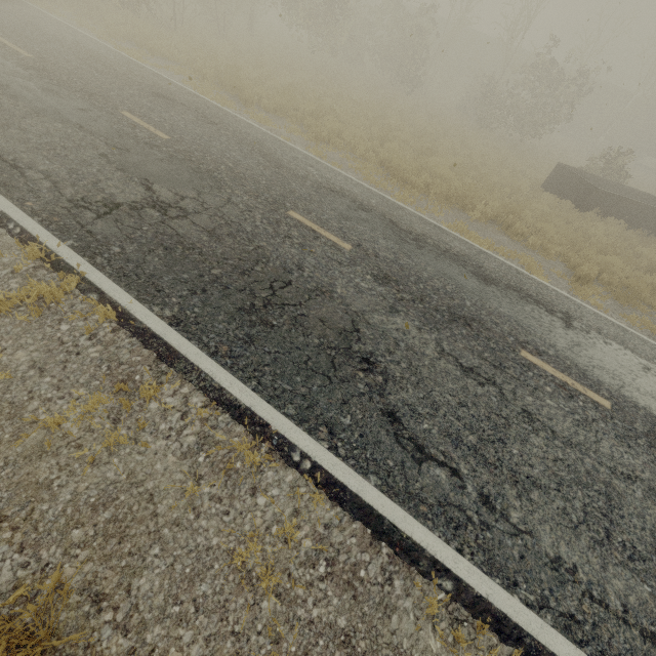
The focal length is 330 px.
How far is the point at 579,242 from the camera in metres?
10.6

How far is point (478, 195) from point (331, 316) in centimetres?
851

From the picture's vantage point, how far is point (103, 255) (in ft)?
14.7

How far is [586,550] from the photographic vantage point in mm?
3455

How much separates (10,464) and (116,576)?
133 cm

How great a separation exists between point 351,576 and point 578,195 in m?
17.0

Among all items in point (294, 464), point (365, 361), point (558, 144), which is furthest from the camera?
point (558, 144)

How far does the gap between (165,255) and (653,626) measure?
6922mm

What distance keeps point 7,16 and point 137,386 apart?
14.7 metres

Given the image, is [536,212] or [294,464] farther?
[536,212]

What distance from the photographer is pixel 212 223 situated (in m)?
5.59

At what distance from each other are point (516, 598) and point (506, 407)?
218 cm

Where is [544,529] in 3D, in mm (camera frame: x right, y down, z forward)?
(2309, 2146, 3494)

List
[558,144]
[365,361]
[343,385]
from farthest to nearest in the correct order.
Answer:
1. [558,144]
2. [365,361]
3. [343,385]

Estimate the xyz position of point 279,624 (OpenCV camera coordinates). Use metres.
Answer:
(-0.36, 2.21, 2.45)

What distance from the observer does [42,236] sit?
4.45 metres

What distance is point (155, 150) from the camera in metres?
6.83

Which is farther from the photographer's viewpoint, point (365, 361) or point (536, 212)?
point (536, 212)

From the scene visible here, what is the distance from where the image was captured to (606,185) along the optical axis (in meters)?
15.9

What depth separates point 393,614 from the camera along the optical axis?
279cm

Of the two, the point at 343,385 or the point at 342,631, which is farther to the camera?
the point at 343,385

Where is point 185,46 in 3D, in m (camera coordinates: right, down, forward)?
(-5.91, -11.63, 13.55)

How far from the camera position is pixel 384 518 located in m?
3.19
